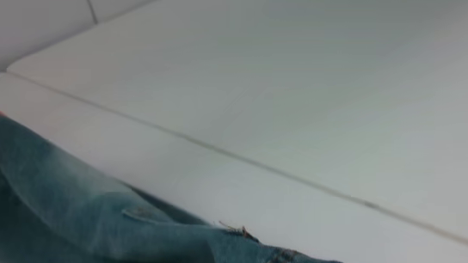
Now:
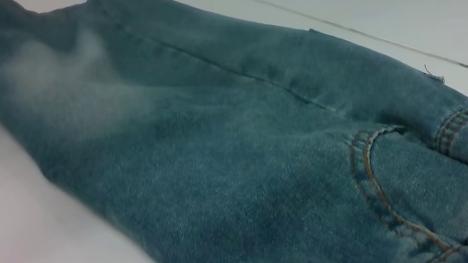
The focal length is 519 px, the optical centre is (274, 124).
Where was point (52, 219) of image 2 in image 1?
out of view
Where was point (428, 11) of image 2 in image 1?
[341, 133]
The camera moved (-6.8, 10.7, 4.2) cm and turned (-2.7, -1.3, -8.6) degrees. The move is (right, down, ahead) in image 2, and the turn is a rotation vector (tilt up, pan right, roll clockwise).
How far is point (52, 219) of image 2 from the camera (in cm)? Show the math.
Same point in image 1: out of view, so can't triangulate
Depth ≈ 28.8 cm
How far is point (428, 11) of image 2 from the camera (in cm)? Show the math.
Same point in image 1: (341, 133)
Lens distortion: small
Without the rotation = (341, 133) rotated by (2.7, 1.3, 8.6) degrees = (353, 119)
Parallax in y = 119 - 11 = 108 px
Pixels from centre = 119 - 124 = -5 px
Depth = (focal length * move down - pixels from centre * move ahead) / parallax = (519 * 10.7 - (-5) * 4.2) / 108 = (5553.3 - (-21)) / 108 = 5574.3 / 108 = 51.6 cm
